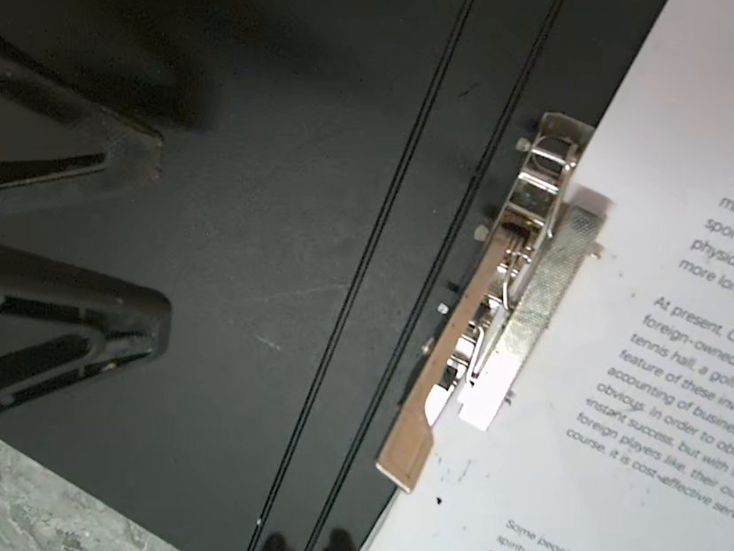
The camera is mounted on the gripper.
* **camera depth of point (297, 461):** 8.4 in
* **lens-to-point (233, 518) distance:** 9.1 in
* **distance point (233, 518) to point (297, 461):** 1.6 in
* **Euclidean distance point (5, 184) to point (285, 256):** 3.2 in
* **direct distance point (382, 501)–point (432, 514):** 0.7 in
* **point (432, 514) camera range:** 8.2 in
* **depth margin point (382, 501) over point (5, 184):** 2.4 in
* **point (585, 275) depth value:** 6.5 in
